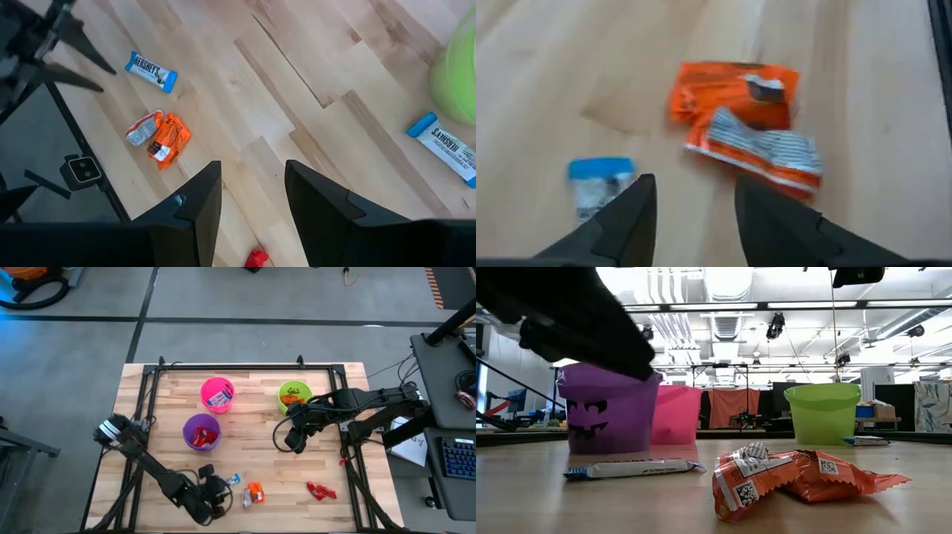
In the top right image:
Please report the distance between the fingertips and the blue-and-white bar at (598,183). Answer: 78mm.
